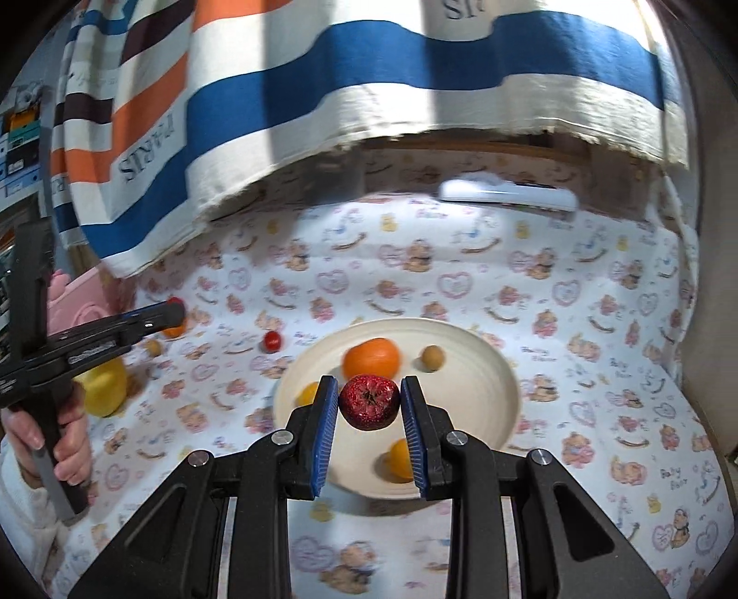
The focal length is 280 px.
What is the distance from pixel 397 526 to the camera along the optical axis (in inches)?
5.34

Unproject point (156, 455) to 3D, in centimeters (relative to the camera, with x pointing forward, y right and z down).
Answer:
(17.7, -19.3, 13.1)

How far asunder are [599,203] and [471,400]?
269 millimetres

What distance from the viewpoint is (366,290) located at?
310mm

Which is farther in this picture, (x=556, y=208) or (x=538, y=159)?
(x=538, y=159)

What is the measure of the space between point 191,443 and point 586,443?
331 millimetres

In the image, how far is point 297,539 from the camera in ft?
0.423

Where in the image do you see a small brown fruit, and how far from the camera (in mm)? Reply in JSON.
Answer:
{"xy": [432, 357], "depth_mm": 247}

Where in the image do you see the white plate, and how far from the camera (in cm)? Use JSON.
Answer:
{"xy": [485, 369], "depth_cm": 23.8}

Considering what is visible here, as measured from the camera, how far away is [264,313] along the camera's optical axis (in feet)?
1.173

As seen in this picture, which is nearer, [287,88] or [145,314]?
[145,314]

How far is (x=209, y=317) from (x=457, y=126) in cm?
42.0

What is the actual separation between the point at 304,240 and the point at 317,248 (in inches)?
0.66

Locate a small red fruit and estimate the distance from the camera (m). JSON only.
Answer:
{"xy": [272, 341], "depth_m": 0.303}

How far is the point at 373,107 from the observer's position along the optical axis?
0.566 feet

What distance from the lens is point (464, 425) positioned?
19.5cm

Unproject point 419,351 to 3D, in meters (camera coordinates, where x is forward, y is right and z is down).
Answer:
(0.272, 0.049, 0.040)

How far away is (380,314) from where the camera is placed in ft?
1.064

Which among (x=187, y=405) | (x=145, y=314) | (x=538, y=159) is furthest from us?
(x=538, y=159)

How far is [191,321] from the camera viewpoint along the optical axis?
1.261 feet
